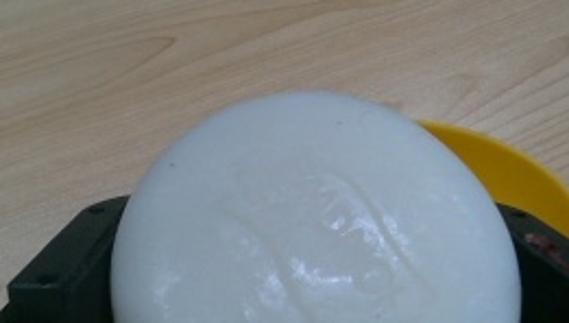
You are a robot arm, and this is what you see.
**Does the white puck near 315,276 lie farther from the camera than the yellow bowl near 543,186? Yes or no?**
No

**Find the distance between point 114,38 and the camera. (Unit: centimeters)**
18.8 centimeters

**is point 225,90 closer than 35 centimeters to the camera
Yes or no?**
Yes

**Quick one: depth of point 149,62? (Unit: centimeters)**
18.4 centimeters

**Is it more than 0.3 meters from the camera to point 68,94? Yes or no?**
No

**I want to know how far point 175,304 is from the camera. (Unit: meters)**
0.064 meters

